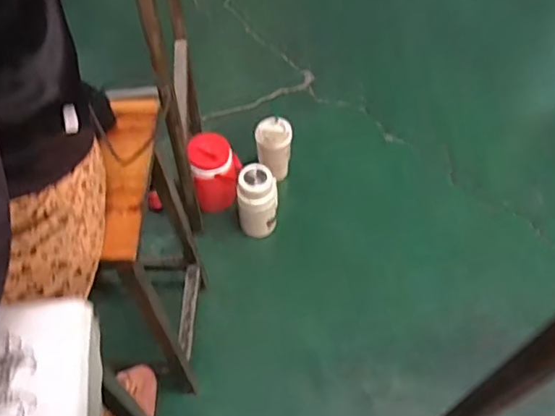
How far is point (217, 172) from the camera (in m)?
1.365
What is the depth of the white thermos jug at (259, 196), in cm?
141.5
